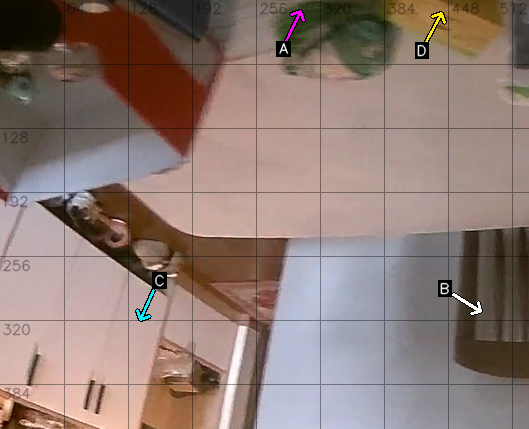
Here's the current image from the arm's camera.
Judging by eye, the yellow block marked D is 31 cm from the camera.
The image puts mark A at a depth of 37 cm.
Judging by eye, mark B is 101 cm from the camera.
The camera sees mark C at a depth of 236 cm.
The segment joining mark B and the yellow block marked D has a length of 83 cm.
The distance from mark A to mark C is 217 cm.
